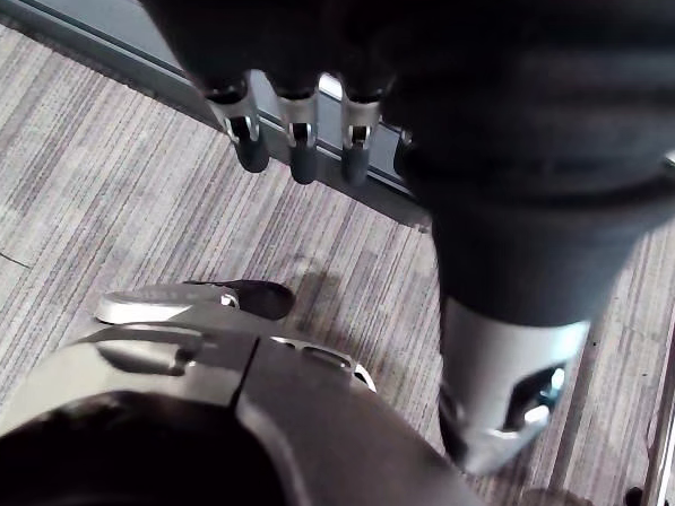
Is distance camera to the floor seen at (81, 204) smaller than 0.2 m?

no

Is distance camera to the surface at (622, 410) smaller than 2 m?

yes

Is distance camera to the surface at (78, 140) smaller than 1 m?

yes

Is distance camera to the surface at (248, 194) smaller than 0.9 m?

yes

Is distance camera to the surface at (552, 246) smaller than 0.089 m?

yes

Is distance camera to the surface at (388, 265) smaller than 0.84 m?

yes

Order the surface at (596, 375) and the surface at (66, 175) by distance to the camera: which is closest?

the surface at (66, 175)

